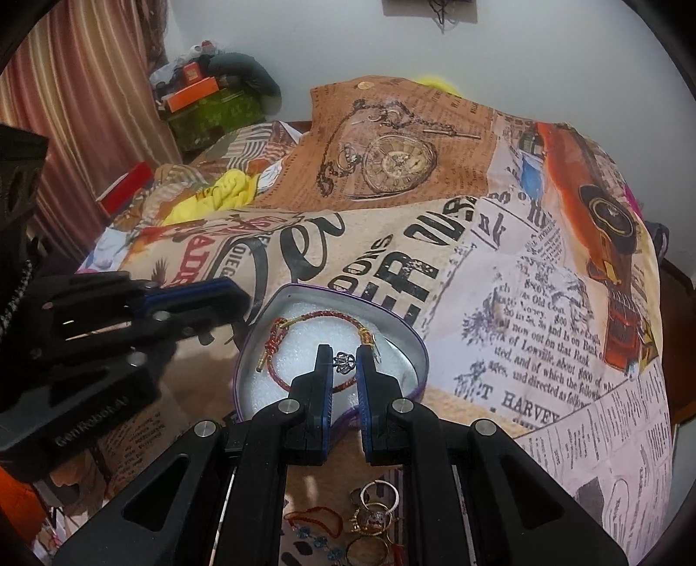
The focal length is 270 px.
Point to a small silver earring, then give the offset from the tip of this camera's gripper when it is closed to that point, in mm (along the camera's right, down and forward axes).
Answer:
(345, 364), offset (2, 4, 9)

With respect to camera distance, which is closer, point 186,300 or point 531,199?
point 186,300

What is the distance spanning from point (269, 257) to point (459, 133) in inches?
15.58

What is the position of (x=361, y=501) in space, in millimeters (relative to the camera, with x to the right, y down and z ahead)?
(11, 111, 107)

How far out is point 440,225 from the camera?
0.221 metres

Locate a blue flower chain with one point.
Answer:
[324,542]

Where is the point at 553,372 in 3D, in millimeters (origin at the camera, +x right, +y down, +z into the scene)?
(143, 57, 131)

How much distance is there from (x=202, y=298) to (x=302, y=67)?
154.6 cm

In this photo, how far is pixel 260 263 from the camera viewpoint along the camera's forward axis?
232 mm

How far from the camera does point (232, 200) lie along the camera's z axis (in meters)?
0.483

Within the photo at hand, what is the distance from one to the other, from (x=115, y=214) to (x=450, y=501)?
1.134m

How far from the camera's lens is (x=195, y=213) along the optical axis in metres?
0.442

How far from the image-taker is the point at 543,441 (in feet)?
0.349

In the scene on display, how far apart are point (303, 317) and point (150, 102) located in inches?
73.44

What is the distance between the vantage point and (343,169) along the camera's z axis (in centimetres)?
42.9

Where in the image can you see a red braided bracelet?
(318,317)

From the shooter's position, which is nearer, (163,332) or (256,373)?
(163,332)

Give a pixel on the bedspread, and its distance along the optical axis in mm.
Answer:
[500,305], 168 mm

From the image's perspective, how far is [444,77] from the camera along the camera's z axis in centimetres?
86.4

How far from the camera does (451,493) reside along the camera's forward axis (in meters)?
0.043

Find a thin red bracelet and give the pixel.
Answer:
[313,518]

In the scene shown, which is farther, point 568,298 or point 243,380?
point 568,298

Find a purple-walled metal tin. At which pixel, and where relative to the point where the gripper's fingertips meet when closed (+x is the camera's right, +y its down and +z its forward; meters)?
(394, 325), offset (0.029, -0.016, 0.017)
